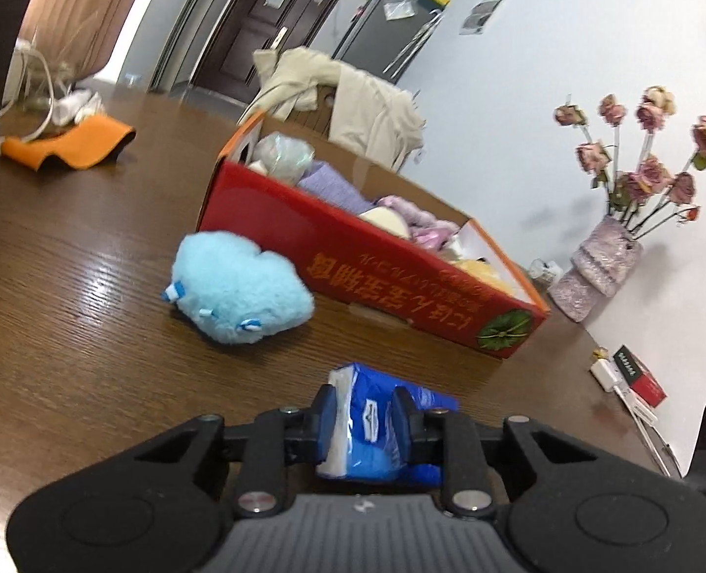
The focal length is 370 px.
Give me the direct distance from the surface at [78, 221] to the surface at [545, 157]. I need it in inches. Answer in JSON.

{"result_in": 48.4}

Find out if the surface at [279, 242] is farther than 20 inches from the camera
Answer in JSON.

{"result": false}

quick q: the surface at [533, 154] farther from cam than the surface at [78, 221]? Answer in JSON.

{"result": true}

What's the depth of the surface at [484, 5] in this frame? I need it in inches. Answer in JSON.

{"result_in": 66.3}

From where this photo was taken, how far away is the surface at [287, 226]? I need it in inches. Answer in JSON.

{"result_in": 9.6}

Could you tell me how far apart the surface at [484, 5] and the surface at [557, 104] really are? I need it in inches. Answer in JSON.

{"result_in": 51.1}

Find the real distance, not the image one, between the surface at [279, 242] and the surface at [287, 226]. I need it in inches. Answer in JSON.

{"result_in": 0.5}

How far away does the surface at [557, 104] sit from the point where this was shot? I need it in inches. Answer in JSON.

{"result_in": 40.6}

